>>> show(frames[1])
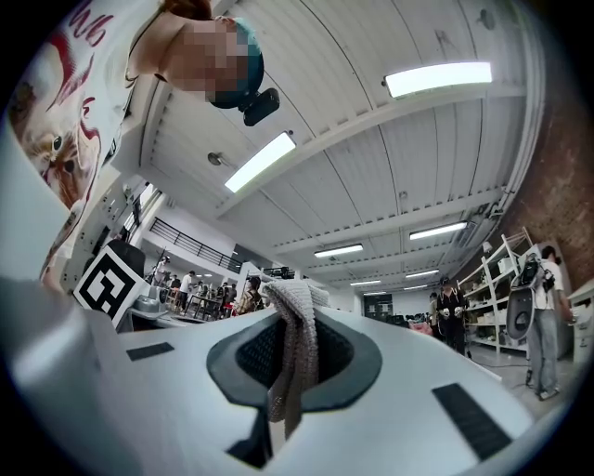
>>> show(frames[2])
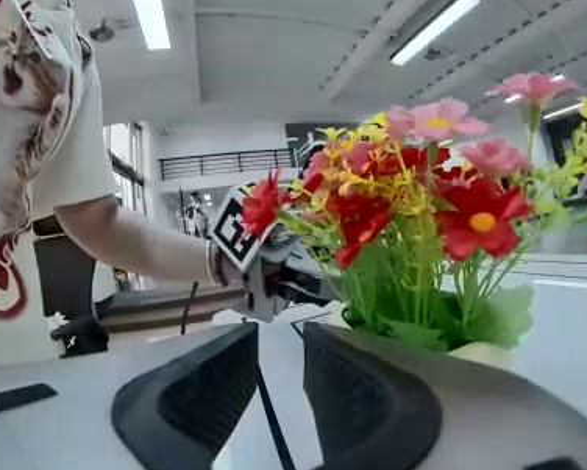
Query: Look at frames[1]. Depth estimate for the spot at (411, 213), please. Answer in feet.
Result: 7.6 ft.
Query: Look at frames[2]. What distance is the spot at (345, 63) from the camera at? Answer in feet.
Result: 8.9 ft.
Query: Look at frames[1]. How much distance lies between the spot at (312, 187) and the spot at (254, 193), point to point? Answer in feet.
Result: 3.5 ft.
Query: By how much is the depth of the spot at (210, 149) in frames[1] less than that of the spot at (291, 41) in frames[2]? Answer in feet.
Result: 1.5 ft.
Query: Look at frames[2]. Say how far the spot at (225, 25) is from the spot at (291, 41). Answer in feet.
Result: 2.6 ft.
